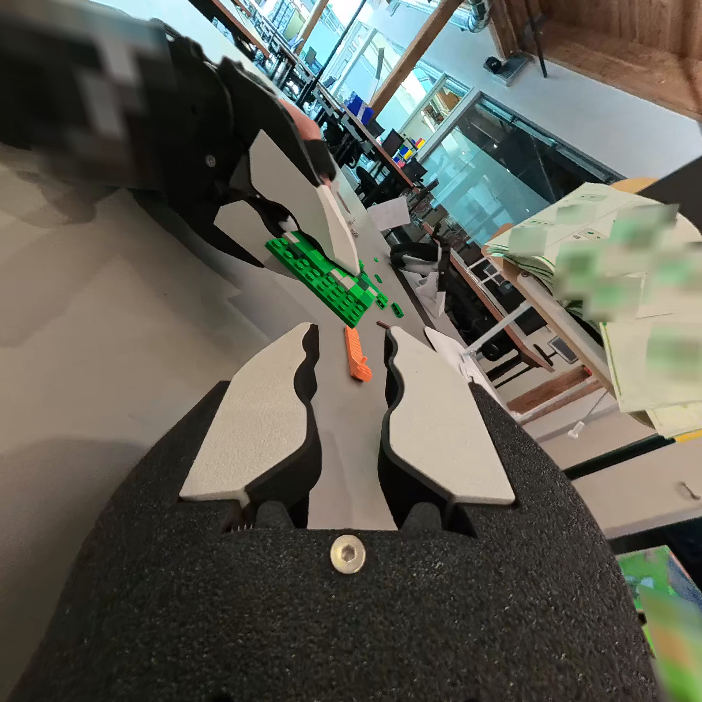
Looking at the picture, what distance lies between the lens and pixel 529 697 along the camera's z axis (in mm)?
37

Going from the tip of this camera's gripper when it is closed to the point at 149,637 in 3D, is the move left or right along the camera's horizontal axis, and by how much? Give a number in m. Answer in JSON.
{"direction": "left", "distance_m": 0.028}

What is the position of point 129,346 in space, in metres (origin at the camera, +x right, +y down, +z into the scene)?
(-0.106, -0.002, 0.141)

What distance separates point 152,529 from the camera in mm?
56

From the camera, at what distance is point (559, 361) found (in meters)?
2.932

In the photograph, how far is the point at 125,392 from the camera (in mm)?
128

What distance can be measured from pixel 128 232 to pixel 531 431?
3899 millimetres

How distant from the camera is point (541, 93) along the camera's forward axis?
4.027 metres

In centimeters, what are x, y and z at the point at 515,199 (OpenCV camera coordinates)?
(232.7, -214.6, 416.1)

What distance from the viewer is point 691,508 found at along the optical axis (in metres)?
2.488

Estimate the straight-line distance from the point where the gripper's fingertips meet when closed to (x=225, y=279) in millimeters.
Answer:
129

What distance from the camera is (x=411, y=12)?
15.967ft

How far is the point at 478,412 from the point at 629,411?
1.184ft

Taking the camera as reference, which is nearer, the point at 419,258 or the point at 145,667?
the point at 145,667

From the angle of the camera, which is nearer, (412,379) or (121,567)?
(121,567)

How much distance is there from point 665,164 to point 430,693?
478.7cm

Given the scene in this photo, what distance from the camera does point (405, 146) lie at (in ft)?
14.301

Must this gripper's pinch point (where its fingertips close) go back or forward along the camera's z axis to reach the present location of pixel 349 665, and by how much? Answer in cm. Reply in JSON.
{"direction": "back", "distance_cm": 10.4}

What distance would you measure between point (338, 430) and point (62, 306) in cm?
16.0

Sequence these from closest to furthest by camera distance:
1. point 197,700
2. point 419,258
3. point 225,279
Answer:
1. point 197,700
2. point 225,279
3. point 419,258

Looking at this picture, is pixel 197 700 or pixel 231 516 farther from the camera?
pixel 231 516

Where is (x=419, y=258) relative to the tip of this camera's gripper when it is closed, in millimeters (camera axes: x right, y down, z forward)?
(141, -181, 465)

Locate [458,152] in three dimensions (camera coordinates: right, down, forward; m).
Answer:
(1.823, -3.364, 4.985)

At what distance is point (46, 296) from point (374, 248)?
21.66 inches

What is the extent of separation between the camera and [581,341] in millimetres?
381

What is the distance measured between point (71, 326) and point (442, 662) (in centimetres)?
17.0

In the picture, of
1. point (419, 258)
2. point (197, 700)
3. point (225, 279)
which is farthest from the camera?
point (419, 258)
